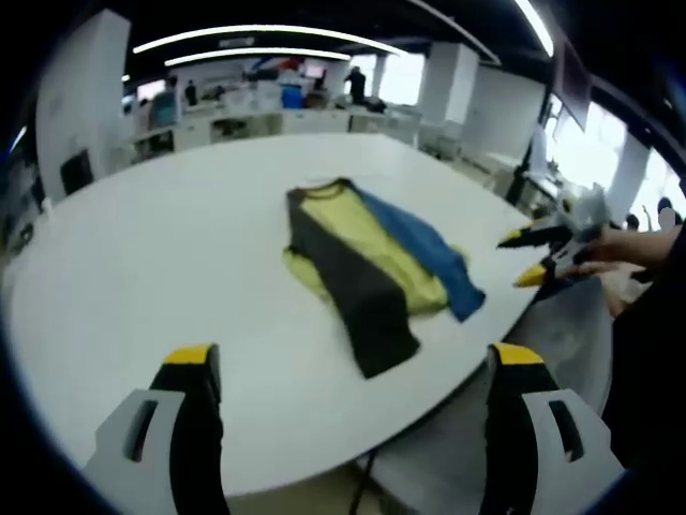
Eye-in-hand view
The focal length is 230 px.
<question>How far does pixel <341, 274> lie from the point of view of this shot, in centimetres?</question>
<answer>Close to 32.5 cm.</answer>
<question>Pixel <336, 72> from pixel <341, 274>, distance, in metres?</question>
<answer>Just about 6.252 m.</answer>
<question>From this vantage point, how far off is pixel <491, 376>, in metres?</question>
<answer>0.079 m.</answer>
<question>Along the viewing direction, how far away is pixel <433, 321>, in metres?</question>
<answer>Approximately 0.309 m.</answer>
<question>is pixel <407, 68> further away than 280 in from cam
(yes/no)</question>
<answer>No</answer>
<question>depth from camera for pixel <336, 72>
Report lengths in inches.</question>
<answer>Around 177.4 in.</answer>
